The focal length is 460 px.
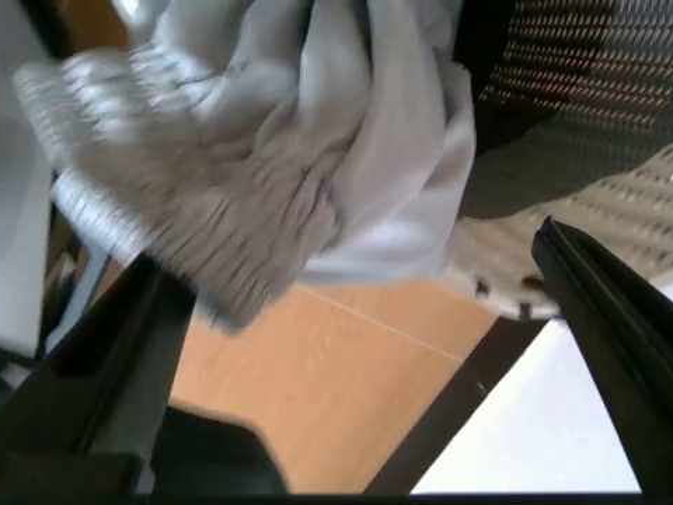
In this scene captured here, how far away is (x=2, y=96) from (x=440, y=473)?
0.847m

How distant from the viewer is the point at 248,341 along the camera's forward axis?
0.755m

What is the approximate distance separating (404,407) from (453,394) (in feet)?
0.323

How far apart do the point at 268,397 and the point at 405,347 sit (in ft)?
0.856

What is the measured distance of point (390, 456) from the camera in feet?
3.102

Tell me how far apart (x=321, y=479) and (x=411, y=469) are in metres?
0.185

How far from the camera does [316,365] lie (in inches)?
31.66

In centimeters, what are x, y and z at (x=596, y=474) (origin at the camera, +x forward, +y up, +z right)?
(65.0, -32.3, 37.8)

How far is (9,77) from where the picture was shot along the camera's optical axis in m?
0.308

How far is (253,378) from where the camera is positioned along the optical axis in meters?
0.776

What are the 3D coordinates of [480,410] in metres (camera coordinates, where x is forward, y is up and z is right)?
(0.818, -0.286, 0.261)

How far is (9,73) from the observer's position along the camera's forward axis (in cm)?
30.7

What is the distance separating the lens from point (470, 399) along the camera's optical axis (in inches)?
33.15

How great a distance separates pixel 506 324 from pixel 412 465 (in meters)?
0.332

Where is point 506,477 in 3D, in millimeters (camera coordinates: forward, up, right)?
(737, -369, 280)

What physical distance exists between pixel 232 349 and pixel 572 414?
1.818 ft

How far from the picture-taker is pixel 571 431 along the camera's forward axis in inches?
27.69

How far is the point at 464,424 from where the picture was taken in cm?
83.0
